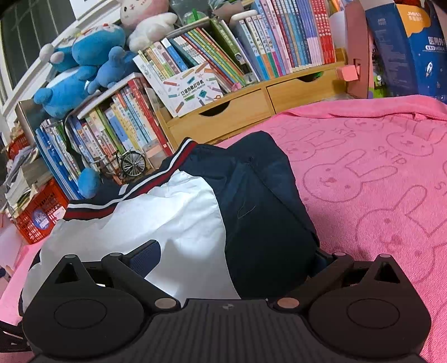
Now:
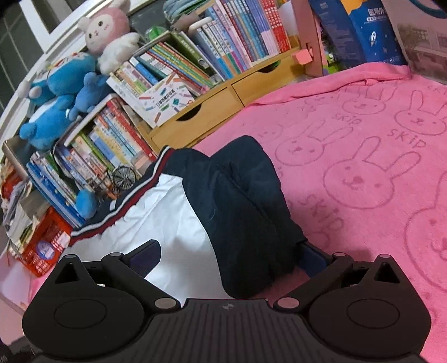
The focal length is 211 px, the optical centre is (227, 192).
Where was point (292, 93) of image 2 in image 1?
[330, 111]
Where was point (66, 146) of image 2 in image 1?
[79, 118]
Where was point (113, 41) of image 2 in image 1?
[148, 18]
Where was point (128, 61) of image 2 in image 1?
[160, 41]
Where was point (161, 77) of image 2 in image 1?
[192, 64]
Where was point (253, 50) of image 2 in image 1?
[296, 55]
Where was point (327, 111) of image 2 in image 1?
[369, 140]
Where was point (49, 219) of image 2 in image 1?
[49, 190]
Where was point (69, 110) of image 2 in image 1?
[89, 82]
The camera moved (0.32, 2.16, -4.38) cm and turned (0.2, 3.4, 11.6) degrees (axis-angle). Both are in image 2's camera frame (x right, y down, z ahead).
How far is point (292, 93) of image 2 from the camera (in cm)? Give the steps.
Match in image 1: (330, 111)
Lens distortion: too large to triangulate
Depth by eye ≈ 39.9 cm
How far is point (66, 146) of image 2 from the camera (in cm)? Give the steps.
Match in image 1: (79, 118)
Lens distortion: too large to triangulate
Depth by eye ≈ 44.1 cm
